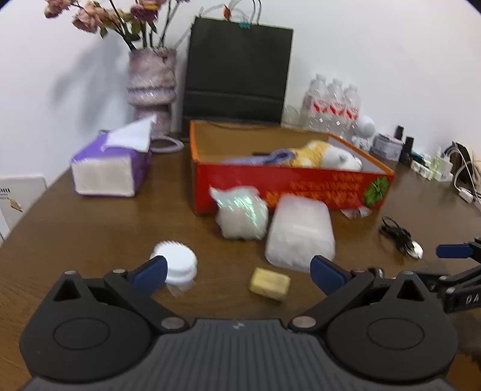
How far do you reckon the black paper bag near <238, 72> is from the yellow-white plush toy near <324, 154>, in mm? 299mm.
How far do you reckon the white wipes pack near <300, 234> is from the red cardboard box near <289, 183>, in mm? 90mm.
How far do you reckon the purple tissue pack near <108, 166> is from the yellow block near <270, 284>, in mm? 248mm.
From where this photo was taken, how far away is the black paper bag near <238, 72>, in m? 0.479m.
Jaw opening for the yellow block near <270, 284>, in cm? 3.4cm.
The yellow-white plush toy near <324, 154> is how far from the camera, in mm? 360mm.
